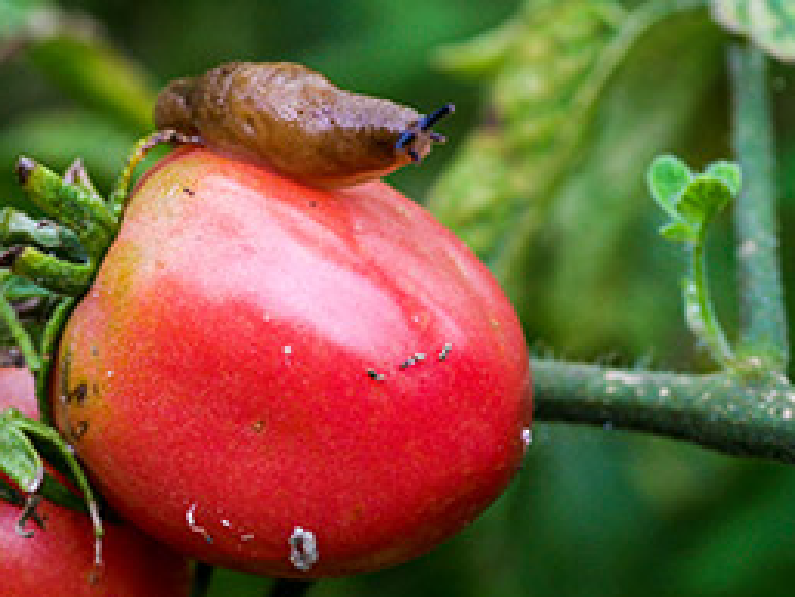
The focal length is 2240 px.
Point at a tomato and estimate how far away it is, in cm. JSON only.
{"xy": [289, 372], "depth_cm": 28.1}
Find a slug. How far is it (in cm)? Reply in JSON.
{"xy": [295, 122], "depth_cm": 28.7}
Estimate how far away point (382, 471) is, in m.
0.283
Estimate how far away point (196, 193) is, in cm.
29.0
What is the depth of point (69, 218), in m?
0.292
